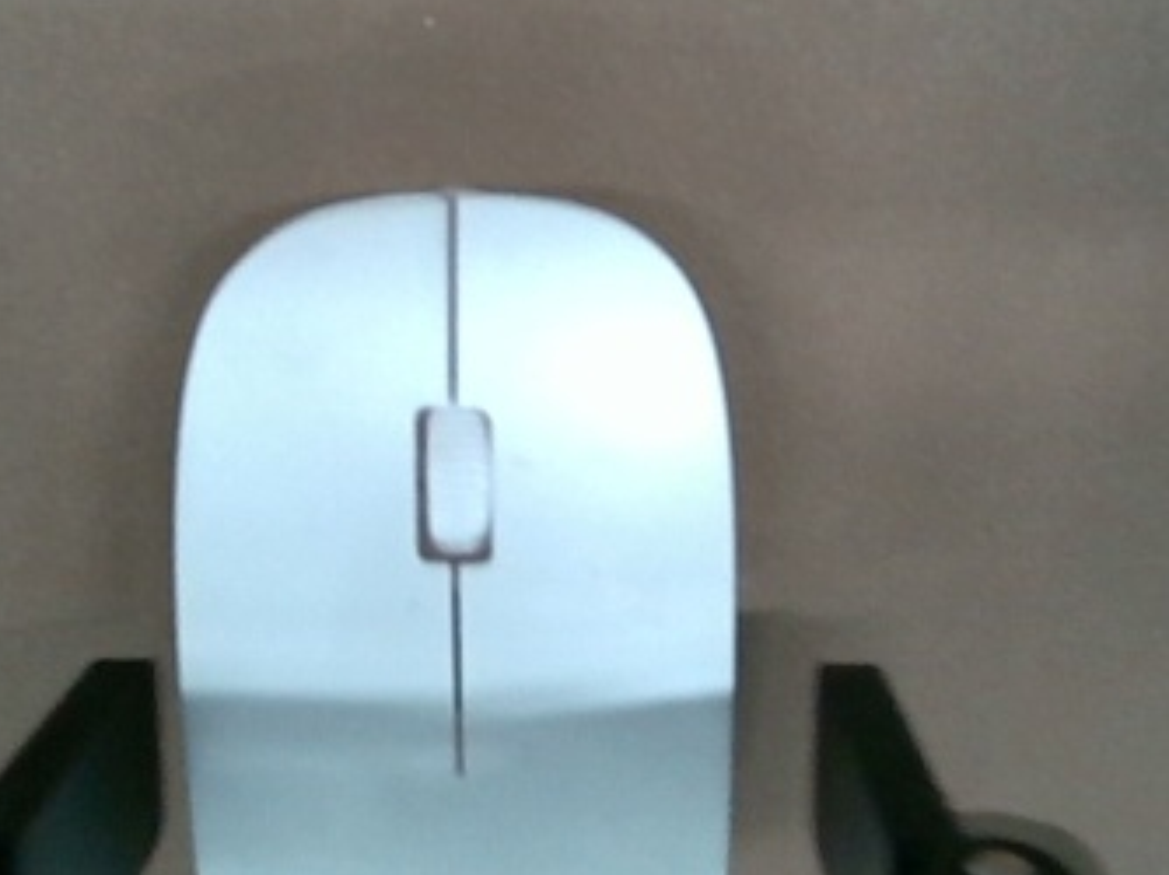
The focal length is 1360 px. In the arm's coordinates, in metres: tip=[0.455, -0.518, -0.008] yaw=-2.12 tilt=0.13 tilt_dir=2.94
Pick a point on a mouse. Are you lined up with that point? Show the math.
Mouse: at (456, 561)
Spot straight below the gripper: (485, 765)
Gap right in the image ≈ -0.002 m
Gap up in the image ≈ 0.039 m
Image right, in the arm's axes = (cos(yaw), sin(yaw)) = (cos(-2.12), sin(-2.12)) = (-0.522, -0.853)
Image up, in the arm's axes = (-sin(yaw), cos(yaw)) = (0.853, -0.522)
Move = gap right × image right + gap up × image up = -0.002 × (-0.522, -0.853) + 0.039 × (0.853, -0.522) = (0.034, -0.019) m
Goal = tip + move = (0.455, -0.518) + (0.034, -0.019) = (0.489, -0.537) m
Distance to move = √(0.034² + (-0.019)²) = 0.039 m
Lined up (within 0.02 m)? 0.039 ≥ 0.02, so no
